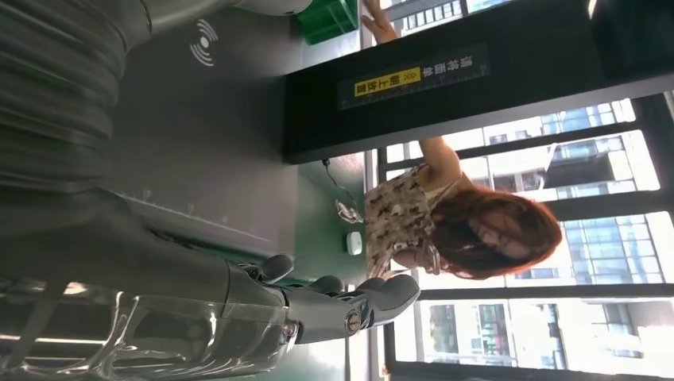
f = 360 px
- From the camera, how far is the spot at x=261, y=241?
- About 42.3 cm.
